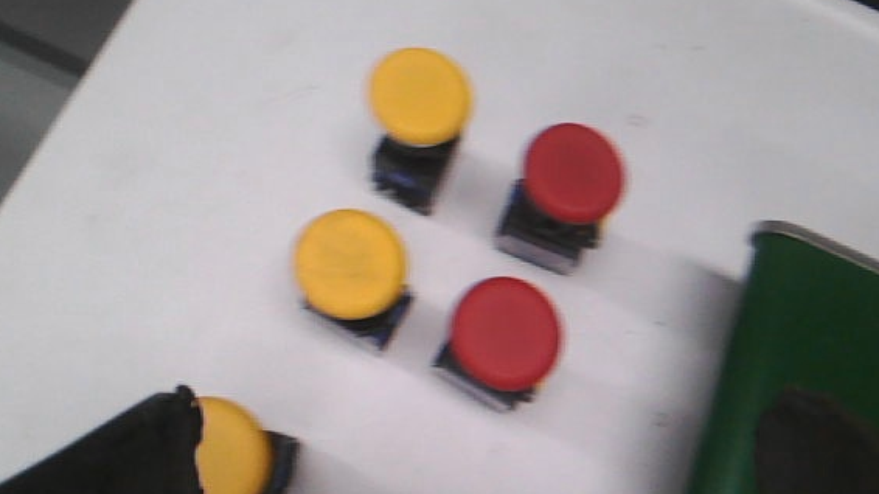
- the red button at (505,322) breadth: 3.6 cm
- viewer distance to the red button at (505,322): 25.2 cm
